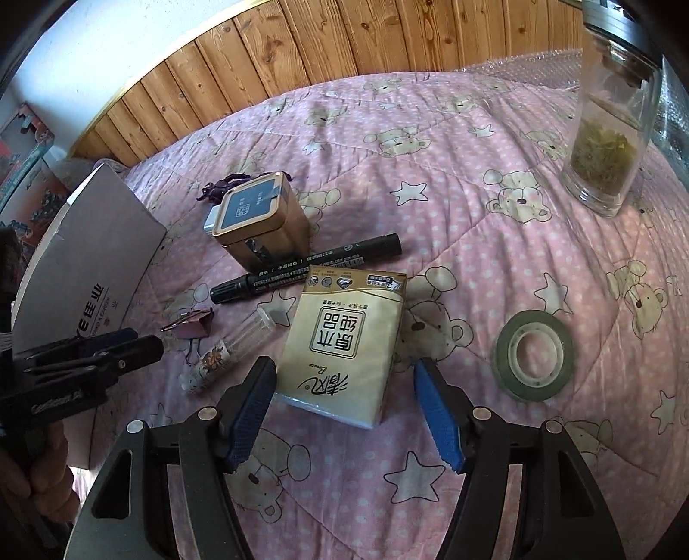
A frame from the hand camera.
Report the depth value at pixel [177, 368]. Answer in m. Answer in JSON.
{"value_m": 0.164}
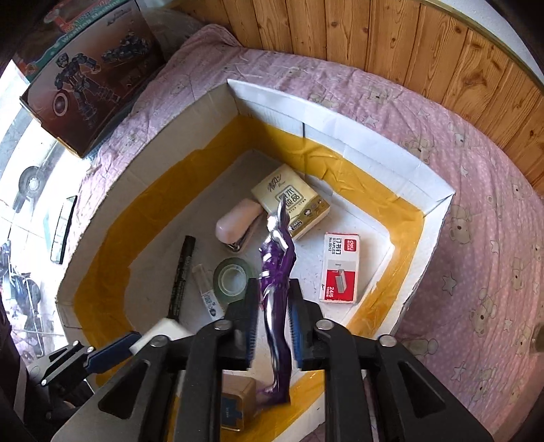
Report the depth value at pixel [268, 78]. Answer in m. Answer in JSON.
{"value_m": 0.342}
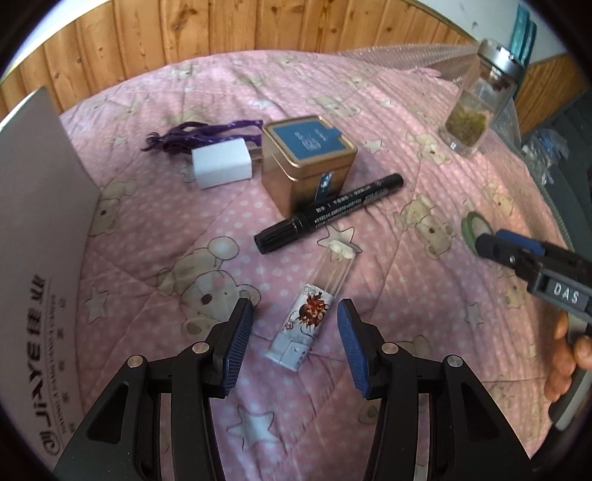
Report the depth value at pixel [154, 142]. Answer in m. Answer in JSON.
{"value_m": 0.171}
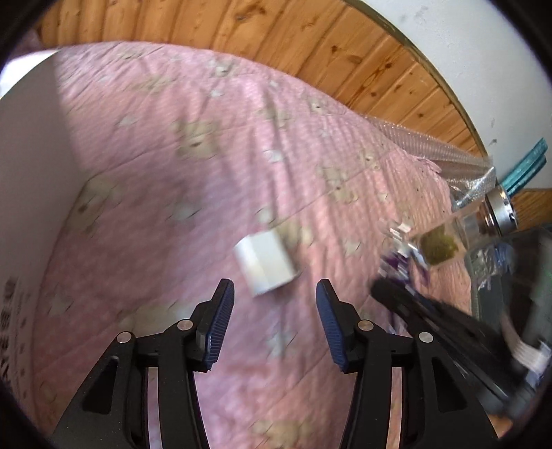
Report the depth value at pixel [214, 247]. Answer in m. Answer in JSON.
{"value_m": 0.161}
